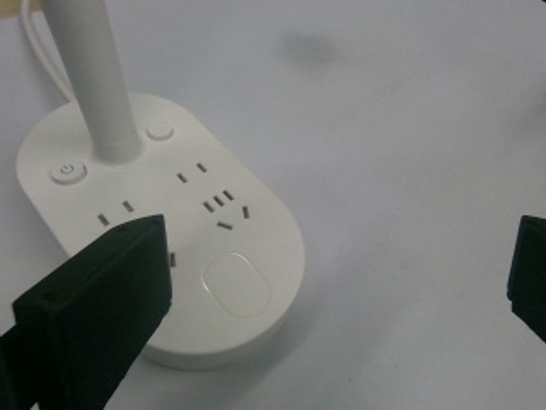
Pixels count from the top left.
Measured from the camera, point (319, 127) is 0.289 m away.
The range from the camera to point (412, 386) is 0.187 m.
The photo places point (347, 262) at a depth of 0.224 m.
The depth gap between point (342, 393) and the farther point (412, 221) is 0.064 m.
The camera depth at point (236, 110) is 0.289 m.
Point (335, 87) has a depth from the camera of 0.318 m.
Going straight from point (236, 110) to point (319, 127) covers 0.066 m.
